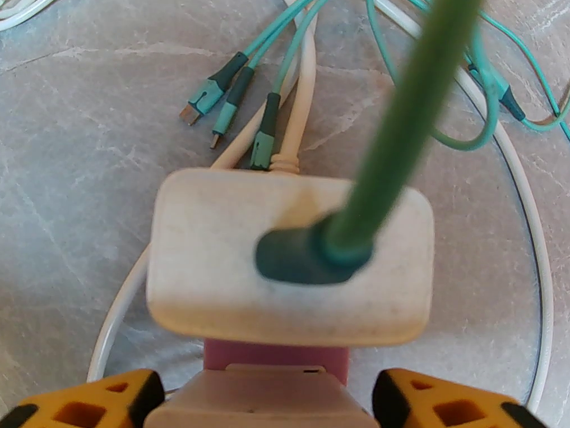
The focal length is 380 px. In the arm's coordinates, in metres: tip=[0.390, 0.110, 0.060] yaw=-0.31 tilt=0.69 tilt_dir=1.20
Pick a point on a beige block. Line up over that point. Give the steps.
Beige block: at (257, 411)
Where the gripper would land: (266, 378)
Offset right in the picture: about -0.004 m
Offset up in the picture: about 0.000 m
Picture right, in the arm's axes = (cos(yaw), sin(yaw)) = (cos(-0.31), sin(-0.31)) = (0.952, -0.305)
Picture up, in the arm's axes = (-sin(yaw), cos(yaw)) = (0.305, 0.952)
Move = offset right * picture right + offset up * picture up = -0.004 * (0.952, -0.305) + 0.000 * (0.305, 0.952) = (-0.004, 0.001) m
Target = tip + move = (0.390, 0.110) + (-0.004, 0.001) = (0.386, 0.111) m
Length of the move = sqrt((-0.004)^2 + 0.001^2) = 0.004 m
Already lined up (within 0.02 m)? 0.004 < 0.02, so yes
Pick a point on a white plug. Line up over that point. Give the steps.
White plug: at (211, 257)
Where the gripper would land: (266, 378)
Offset right in the picture: about -0.012 m
Offset up in the picture: about 0.032 m
Picture right, in the arm's axes = (cos(yaw), sin(yaw)) = (cos(-0.31), sin(-0.31)) = (0.952, -0.305)
Picture up, in the arm's axes = (-sin(yaw), cos(yaw)) = (0.305, 0.952)
Move = offset right * picture right + offset up * picture up = -0.012 * (0.952, -0.305) + 0.032 * (0.305, 0.952) = (-0.002, 0.034) m
Target = tip + move = (0.390, 0.110) + (-0.002, 0.034) = (0.388, 0.144) m
Length of the move = sqrt((-0.002)^2 + 0.034^2) = 0.034 m
Already lined up (within 0.02 m)? 0.034 >= 0.02, so no
